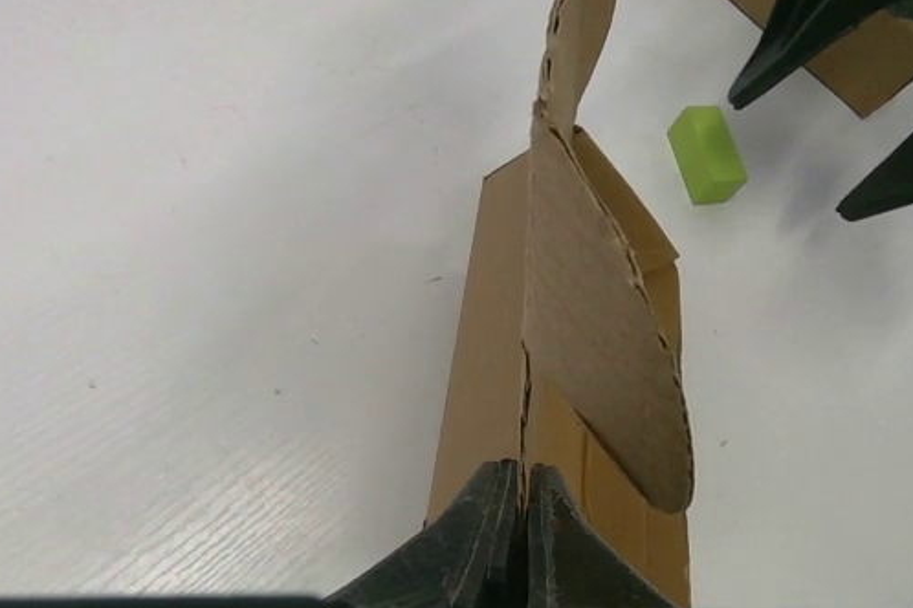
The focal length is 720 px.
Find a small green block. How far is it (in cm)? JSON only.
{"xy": [706, 151], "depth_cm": 39.8}
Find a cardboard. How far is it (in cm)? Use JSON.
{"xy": [884, 54], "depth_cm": 45.8}
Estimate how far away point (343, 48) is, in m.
0.367
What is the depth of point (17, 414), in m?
0.273
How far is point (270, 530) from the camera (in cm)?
29.0
